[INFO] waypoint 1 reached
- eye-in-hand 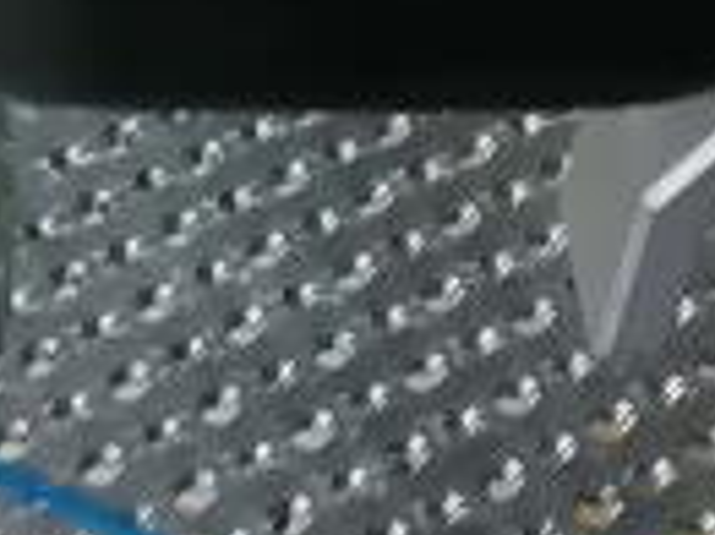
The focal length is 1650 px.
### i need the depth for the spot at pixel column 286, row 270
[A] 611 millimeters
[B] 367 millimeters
[B] 367 millimeters

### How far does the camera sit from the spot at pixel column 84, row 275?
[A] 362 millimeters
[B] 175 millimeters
[A] 362 millimeters

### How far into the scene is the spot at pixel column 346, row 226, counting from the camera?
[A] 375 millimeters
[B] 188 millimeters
[A] 375 millimeters

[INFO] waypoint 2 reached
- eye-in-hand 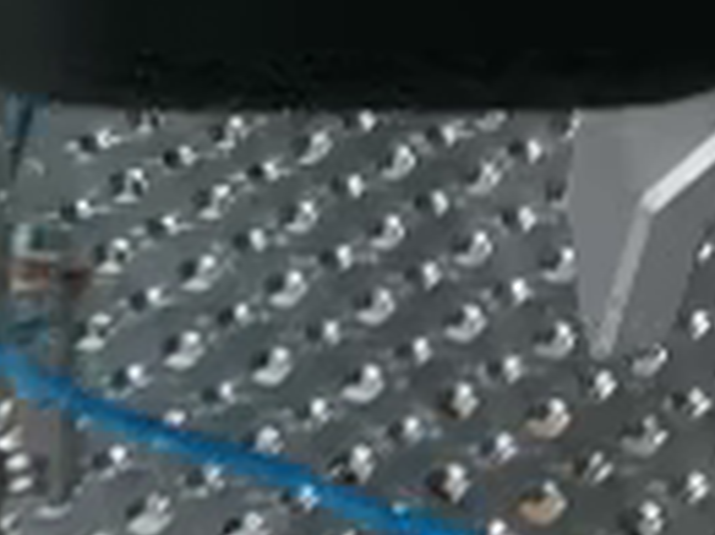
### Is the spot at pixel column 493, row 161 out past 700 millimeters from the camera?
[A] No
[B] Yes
[A] No

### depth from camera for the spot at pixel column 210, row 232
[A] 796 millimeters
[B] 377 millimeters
[B] 377 millimeters

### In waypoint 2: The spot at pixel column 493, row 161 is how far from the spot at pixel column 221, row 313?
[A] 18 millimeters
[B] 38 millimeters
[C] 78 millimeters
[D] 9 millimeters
[C] 78 millimeters

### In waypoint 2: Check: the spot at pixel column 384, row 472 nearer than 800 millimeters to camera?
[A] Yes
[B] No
[A] Yes

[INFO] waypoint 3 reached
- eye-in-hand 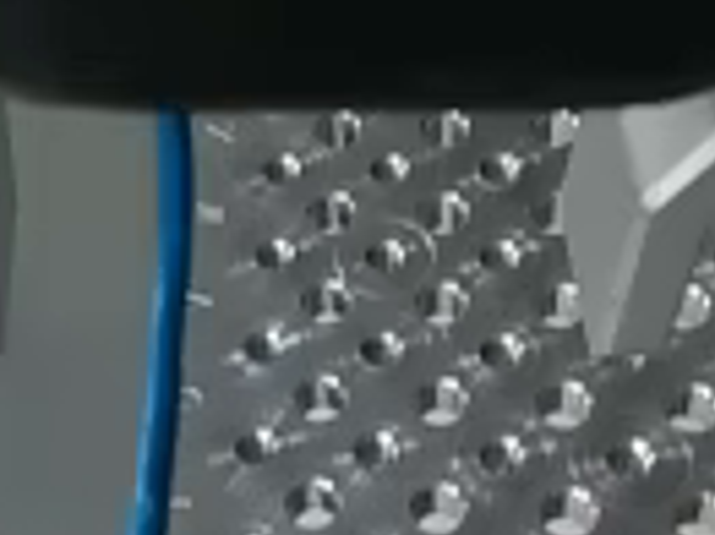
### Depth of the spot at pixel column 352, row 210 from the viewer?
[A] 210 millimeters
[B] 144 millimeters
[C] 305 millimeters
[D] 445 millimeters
[C] 305 millimeters

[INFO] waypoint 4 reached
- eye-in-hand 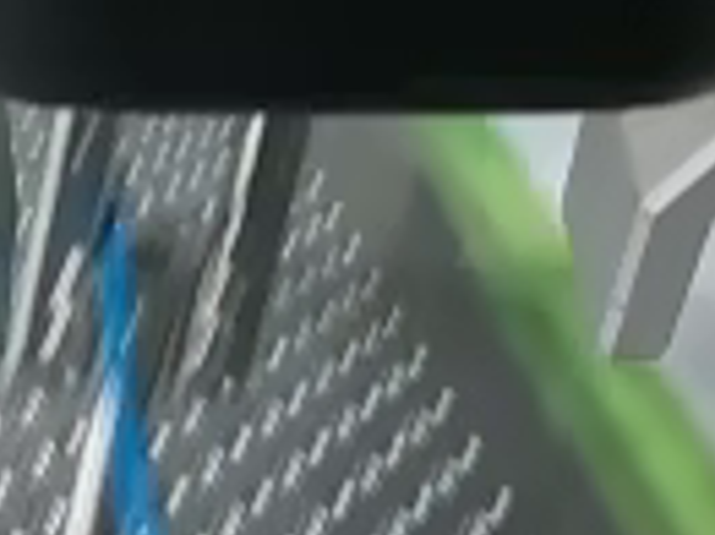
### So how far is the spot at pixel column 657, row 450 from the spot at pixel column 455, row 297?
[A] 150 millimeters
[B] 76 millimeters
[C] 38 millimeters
[B] 76 millimeters

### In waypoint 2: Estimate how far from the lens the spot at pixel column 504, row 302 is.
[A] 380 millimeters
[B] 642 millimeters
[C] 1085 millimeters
[A] 380 millimeters

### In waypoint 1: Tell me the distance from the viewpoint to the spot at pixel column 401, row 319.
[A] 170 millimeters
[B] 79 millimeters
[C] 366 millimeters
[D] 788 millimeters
[C] 366 millimeters

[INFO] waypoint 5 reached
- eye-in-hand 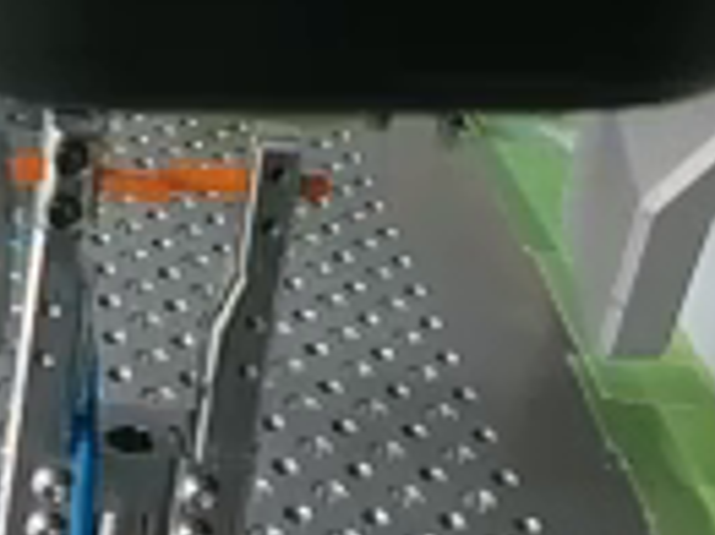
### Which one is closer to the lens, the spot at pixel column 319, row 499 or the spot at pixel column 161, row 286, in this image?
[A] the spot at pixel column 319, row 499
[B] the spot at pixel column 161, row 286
[A] the spot at pixel column 319, row 499

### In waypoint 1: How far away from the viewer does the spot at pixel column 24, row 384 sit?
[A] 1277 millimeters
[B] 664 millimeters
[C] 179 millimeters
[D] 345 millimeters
[D] 345 millimeters

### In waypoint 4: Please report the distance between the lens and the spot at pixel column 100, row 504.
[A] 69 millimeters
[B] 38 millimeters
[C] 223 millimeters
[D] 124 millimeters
[C] 223 millimeters

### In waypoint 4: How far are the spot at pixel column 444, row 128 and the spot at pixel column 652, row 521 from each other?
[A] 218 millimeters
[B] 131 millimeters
[A] 218 millimeters

